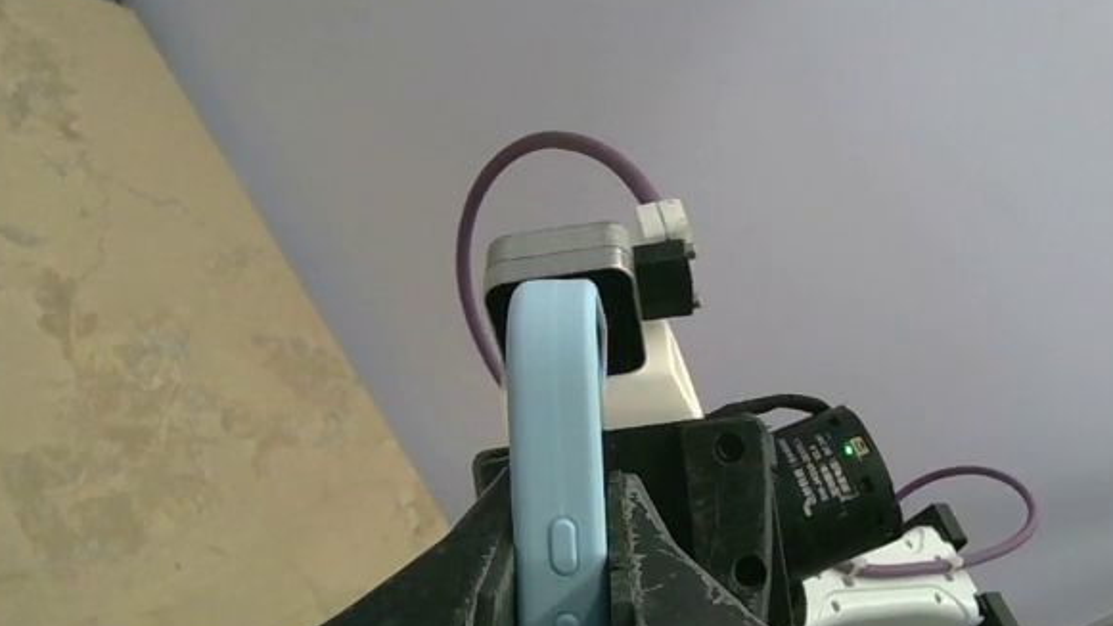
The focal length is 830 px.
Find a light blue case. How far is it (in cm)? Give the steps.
Pixel: (554, 314)
Opposite edges: (514, 542), (605, 540)
Span in pixels = √((605 - 514)² + (542 - 540)²) = 91 px
Real span ≈ 1.2 cm
Depth = focal length × real span / span in pixels = 830 × 1.2 / 91 = 10.9 cm
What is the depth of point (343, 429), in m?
0.764
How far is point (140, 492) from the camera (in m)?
0.531
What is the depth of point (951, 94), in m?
0.731
